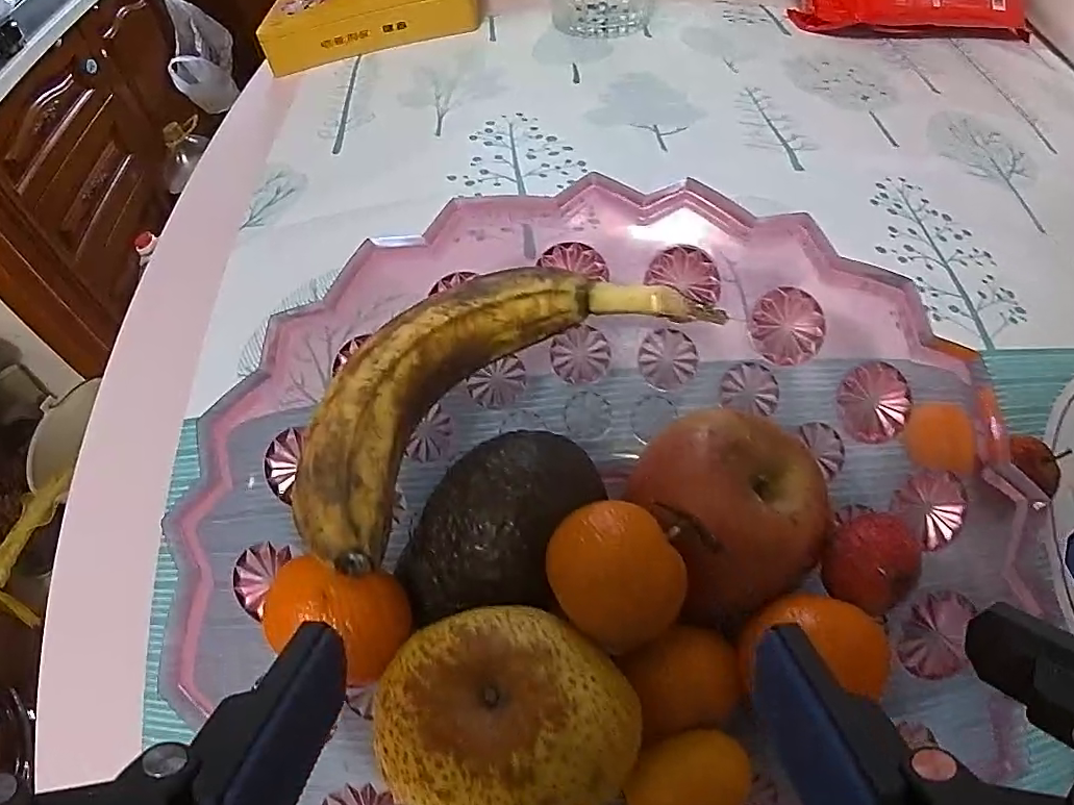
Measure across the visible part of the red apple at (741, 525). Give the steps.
True size ≈ 6.2 cm
Edge pixels: (687, 414), (777, 597)
Size in pixels = sqrt((777 - 687)^2 + (597 - 414)^2) = 204 px
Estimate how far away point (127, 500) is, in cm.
27.3
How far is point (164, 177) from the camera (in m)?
1.271
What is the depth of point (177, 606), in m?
0.175
